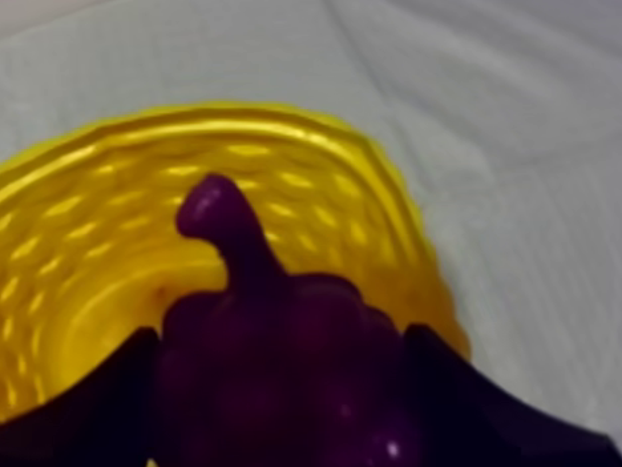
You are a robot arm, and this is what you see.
From the viewpoint of this photo, the spot at pixel (242, 367) is 3.9 inches away.
The actual distance between the spot at pixel (258, 322) and the open yellow basket seen at (40, 272) is close to 5.7 inches.
The range from the camera to the open yellow basket seen at (40, 272) is 7.9 inches.
From the camera's viewpoint, the farther of the spot at pixel (258, 322) and the spot at pixel (186, 257) is the spot at pixel (186, 257).
The camera is separated from the spot at pixel (500, 12) by 13.3 inches.
